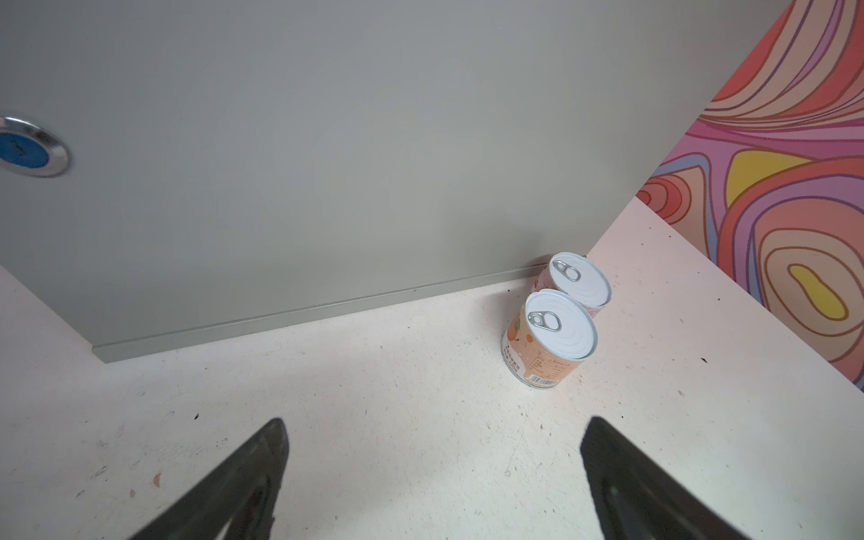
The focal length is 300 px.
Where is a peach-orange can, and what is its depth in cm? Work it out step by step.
Position in the image: (550, 336)
Edge pixels: (523, 381), (576, 301)
Apparent size = sqrt((576 - 523)^2 + (381 - 301)^2) = 96 px
Physical size ≈ 9.5 cm
Depth = focal length * physical size / apparent size = 300 * 9.5 / 96 = 29.7 cm
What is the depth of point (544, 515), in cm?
24.4
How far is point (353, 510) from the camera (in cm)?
21.7
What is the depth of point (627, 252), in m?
0.514
